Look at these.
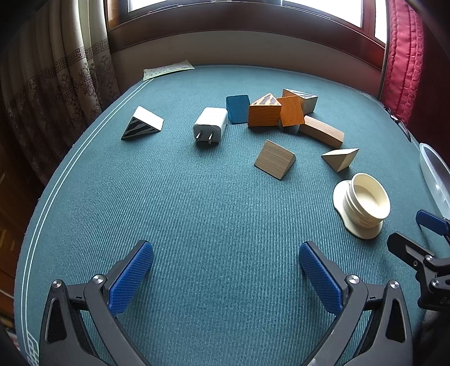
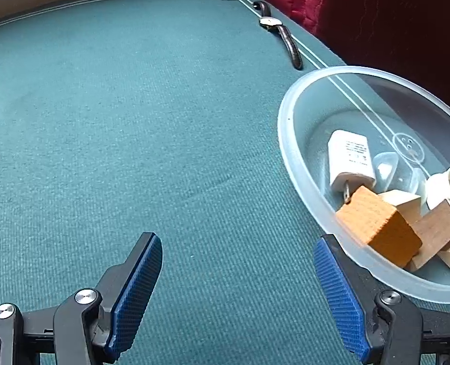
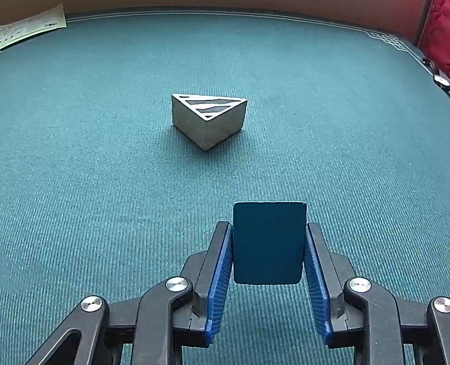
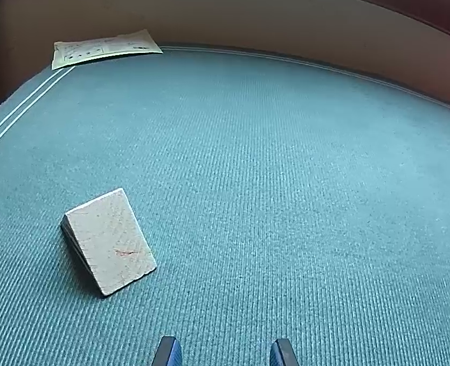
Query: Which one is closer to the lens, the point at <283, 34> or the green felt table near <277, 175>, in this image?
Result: The green felt table near <277, 175>.
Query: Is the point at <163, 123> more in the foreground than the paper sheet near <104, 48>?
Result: Yes.
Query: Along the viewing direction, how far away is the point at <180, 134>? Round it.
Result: 25 centimetres.
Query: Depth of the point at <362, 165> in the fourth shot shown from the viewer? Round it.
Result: 25 centimetres.
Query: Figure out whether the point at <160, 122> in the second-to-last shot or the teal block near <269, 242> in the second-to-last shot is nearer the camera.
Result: The teal block near <269, 242> in the second-to-last shot.
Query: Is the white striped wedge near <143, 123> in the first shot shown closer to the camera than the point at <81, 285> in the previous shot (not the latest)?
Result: No.
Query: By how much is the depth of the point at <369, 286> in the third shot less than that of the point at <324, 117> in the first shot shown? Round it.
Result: 16 centimetres.
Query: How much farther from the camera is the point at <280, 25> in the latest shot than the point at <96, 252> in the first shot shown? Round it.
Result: 37 centimetres.
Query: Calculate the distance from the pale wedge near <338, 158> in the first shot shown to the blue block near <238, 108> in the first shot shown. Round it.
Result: 14 centimetres.
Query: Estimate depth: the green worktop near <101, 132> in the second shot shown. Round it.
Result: 21 centimetres.
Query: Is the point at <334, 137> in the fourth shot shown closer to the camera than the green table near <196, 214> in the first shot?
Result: No.
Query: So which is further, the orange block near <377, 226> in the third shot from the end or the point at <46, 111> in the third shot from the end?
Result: The point at <46, 111> in the third shot from the end.
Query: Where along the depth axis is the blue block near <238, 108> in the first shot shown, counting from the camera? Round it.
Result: 21 centimetres.
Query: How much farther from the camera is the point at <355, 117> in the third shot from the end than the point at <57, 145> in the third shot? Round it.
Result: 5 centimetres.
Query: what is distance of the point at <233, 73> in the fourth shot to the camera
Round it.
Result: 38 centimetres.
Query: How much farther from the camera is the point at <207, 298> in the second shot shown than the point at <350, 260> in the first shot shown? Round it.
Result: 5 centimetres.
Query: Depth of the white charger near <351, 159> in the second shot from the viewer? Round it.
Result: 19 centimetres.
